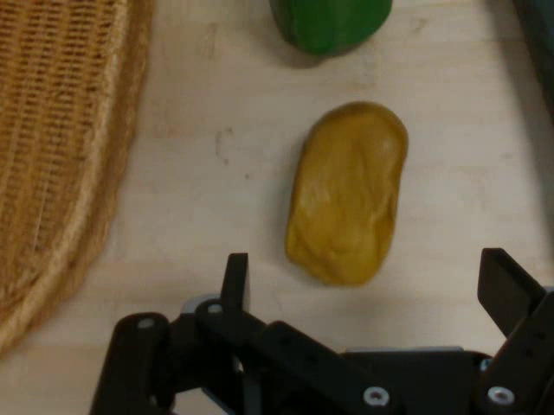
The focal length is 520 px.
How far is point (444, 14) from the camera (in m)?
0.316
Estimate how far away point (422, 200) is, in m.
0.299
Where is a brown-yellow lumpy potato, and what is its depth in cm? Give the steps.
Location: (348, 192)
Edges: (330, 284), (361, 102)
Apparent span = sqrt((361 - 330)^2 + (284 - 102)^2) = 185 px
Physical span: about 9.6 cm
Depth = focal length * physical span / apparent span = 520 * 9.6 / 185 = 27.0 cm
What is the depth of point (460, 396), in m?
0.102
